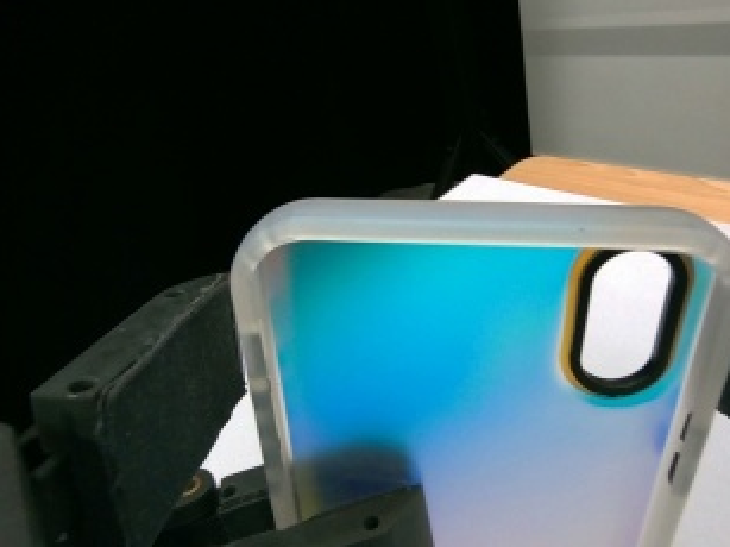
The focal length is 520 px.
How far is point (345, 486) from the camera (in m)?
0.09
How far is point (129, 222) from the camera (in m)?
1.00
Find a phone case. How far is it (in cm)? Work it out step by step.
Location: (410, 307)
Endpoints: (246, 367), (723, 379)
Size in the image = √((723 - 246)² + (379 - 367)²) = 477 px
True size ≈ 6.5 cm
Distance from the camera = focal length × true size / size in the image = 520 × 6.5 / 477 = 7.1 cm
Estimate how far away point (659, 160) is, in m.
1.52
